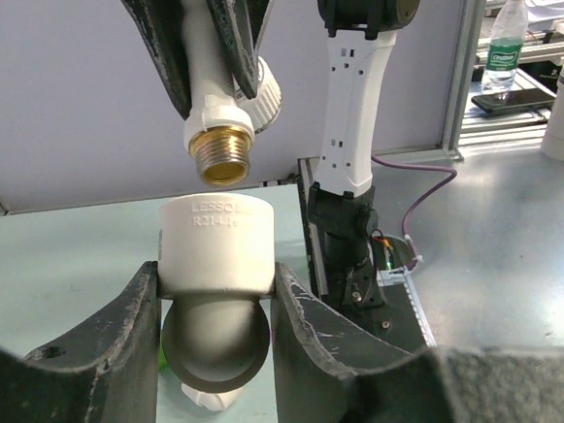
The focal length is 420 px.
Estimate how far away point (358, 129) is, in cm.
48.8
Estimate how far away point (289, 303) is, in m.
0.11
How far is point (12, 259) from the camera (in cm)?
80.3
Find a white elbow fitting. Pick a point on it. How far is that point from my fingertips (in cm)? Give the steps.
Where the fingertips would meet: at (222, 270), depth: about 14.9 cm
White elbow fitting: at (215, 255), depth: about 11.9 cm
Ahead = object depth - fingertip depth = 11.9 - 14.9 = -3.0 cm
Right of the fingertips: about -0.1 cm
Down from the fingertips: about -0.8 cm
Straight-line distance = sqrt(ahead^2 + right^2 + down^2) = sqrt((-3.0)^2 + (-0.1)^2 + (-0.8)^2) = 3.1 cm
